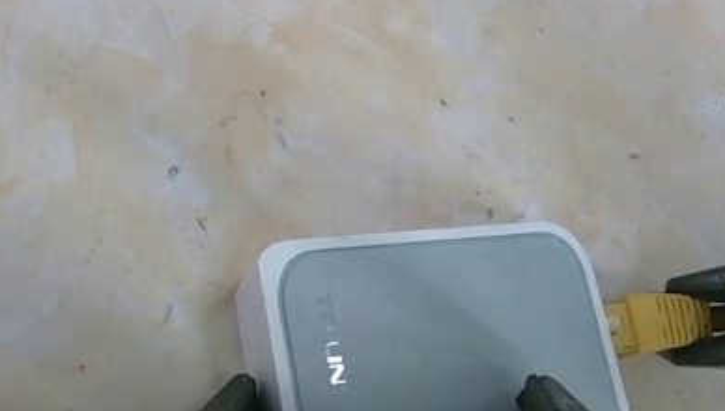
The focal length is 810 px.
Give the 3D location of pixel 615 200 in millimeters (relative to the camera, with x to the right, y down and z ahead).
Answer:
(65, -1, 205)

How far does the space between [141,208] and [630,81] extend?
0.443 feet

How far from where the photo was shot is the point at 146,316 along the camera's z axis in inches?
6.12

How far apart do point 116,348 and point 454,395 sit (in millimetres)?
64

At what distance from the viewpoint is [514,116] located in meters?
0.203

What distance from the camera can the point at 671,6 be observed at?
0.778 feet

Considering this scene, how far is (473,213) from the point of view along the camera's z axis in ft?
0.620

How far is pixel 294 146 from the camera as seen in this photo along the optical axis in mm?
180

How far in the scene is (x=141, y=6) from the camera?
18.0 cm

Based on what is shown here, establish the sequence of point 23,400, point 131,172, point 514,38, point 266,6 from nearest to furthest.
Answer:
point 23,400 → point 131,172 → point 266,6 → point 514,38

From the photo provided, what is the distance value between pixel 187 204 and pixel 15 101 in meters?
0.038

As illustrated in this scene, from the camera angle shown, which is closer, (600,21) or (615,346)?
(615,346)

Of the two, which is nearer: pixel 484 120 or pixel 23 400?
pixel 23 400

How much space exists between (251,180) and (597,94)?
9.8 cm

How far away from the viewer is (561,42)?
0.713 ft

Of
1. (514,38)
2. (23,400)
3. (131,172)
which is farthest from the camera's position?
(514,38)

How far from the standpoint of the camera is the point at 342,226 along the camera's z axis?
17.6 cm

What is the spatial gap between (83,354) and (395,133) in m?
0.084

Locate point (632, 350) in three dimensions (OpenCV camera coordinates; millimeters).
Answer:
(60, 32, 175)

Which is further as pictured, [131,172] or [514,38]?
[514,38]

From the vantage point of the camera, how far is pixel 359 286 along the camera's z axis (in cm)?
14.3

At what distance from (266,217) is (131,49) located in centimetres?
4.5

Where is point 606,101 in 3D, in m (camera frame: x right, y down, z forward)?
(0.065, -0.027, 0.216)
